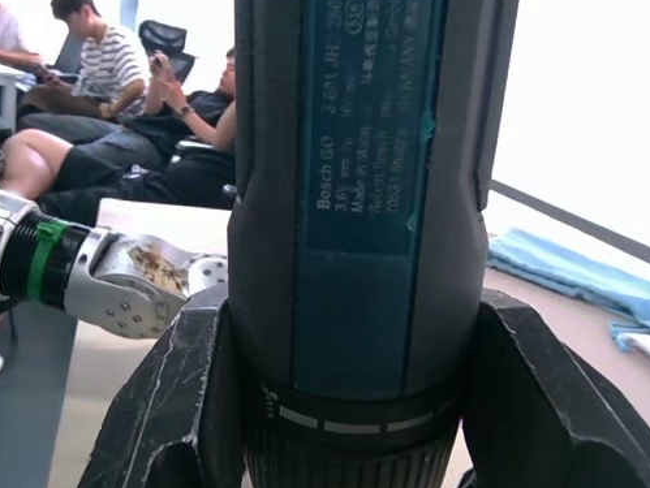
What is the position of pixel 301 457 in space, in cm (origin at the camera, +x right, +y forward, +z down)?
(-0.4, 7.7, 3.2)

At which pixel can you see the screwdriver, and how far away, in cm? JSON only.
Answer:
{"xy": [354, 164], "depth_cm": 6.1}

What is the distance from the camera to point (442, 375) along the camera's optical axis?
0.243ft

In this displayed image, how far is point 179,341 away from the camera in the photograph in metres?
0.070

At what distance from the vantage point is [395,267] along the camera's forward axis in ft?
0.211

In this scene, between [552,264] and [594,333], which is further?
[552,264]

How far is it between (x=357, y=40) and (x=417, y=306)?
1.31 inches

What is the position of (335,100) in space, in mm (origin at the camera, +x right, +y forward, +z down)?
(1, 60, -17)

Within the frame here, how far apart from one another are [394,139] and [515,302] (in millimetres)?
34

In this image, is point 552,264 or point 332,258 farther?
point 552,264

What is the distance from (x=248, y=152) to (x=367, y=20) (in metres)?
0.021

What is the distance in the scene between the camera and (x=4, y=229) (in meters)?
0.302

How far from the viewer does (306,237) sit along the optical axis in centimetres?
6.4

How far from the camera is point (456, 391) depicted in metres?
0.078

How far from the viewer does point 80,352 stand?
378 millimetres

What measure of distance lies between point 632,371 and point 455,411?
0.559 metres

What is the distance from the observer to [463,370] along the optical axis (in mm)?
78

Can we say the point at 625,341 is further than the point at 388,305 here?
Yes
